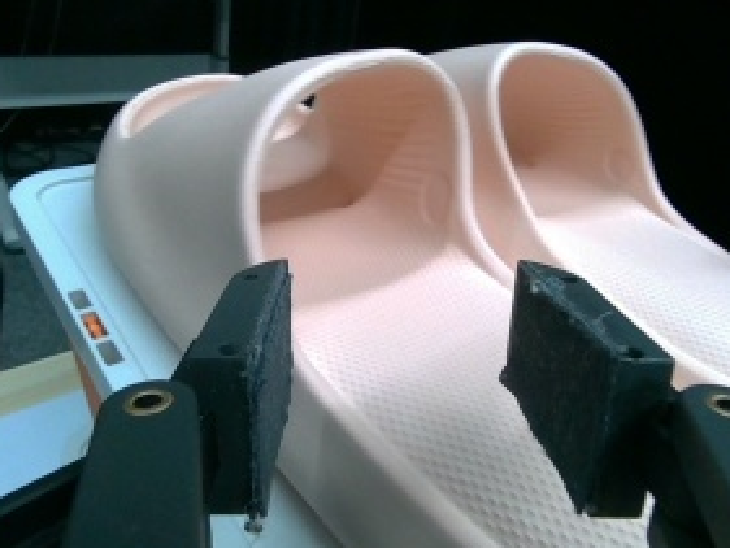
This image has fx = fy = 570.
**What is the Euclidean distance between the point at (133,48) and the point at (570,120)? [inches]**
79.0

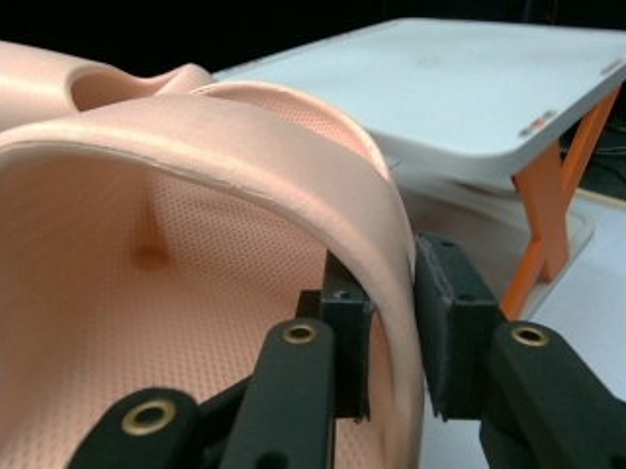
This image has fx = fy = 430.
**What is the Euclidean distance between the point at (353,305) and the point at (558,360)? [inches]**
1.3

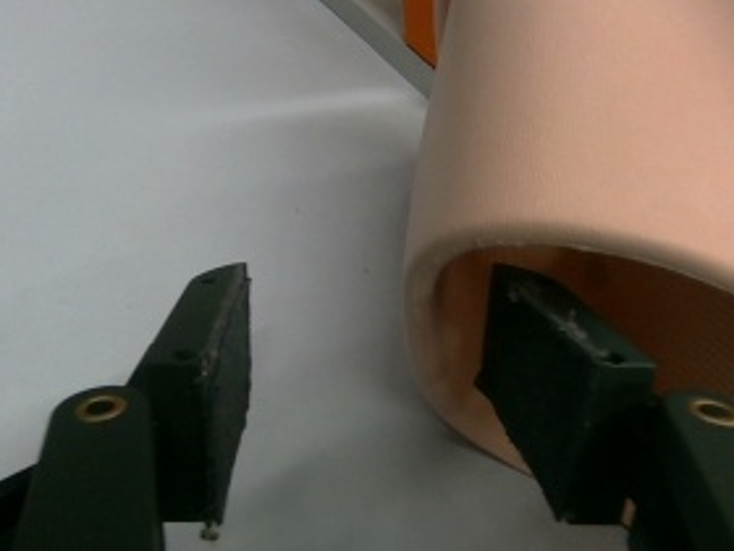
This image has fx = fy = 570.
**What is the Euclidean distance between the point at (714,463) and the point at (640,355)? [inches]**
0.6

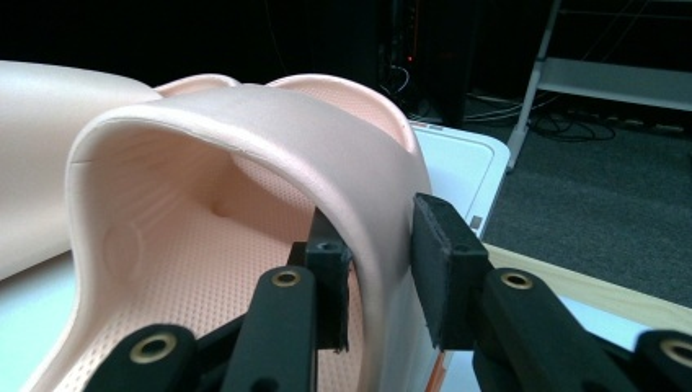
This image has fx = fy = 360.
**What is the Euclidean distance between the point at (382,157) and the point at (558,242)? [inches]**
55.2

